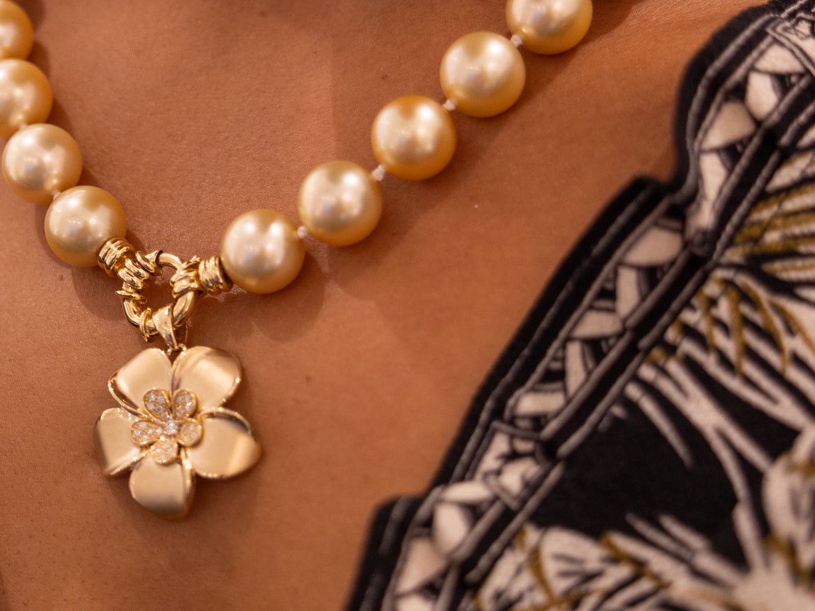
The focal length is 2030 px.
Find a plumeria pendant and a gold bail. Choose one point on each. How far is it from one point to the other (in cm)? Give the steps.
Plumeria pendant: at (175, 427), depth ≈ 27.5 cm
Gold bail: at (180, 288), depth ≈ 28.5 cm
Gap across the image ≈ 1.9 cm
Depth gap = 28.5 − 27.5 = 1.0 cm
Straight-line distance = √(gap across the image² + depth gap²) = √(1.9² + 1.0²) = 2.1 cm
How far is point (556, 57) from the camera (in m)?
0.282
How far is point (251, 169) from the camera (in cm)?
29.1
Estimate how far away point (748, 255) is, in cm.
24.9
